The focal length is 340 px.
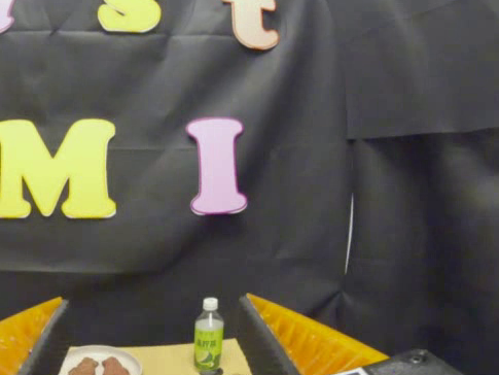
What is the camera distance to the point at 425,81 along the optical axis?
2.804 ft

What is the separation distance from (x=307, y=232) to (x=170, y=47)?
806mm

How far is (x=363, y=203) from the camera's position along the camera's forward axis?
1.088 meters

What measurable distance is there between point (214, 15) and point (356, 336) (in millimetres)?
1344

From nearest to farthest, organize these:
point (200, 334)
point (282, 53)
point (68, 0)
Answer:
point (200, 334) < point (68, 0) < point (282, 53)

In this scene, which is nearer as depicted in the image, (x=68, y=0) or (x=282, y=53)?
(x=68, y=0)

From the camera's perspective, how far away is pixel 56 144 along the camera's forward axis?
792 mm

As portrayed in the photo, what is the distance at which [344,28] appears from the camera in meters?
1.125

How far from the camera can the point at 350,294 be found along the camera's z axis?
1.086 m

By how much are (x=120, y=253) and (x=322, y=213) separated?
2.168 ft

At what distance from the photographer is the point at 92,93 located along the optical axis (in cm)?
83.2

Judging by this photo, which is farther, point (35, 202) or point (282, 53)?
point (282, 53)

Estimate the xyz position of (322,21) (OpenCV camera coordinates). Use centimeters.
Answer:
(34.6, -73.6, 116.7)

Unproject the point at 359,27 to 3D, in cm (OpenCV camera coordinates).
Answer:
(46.0, -64.7, 105.9)

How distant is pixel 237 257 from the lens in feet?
3.307

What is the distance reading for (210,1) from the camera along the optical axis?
0.996 meters

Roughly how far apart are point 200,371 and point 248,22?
1206 mm
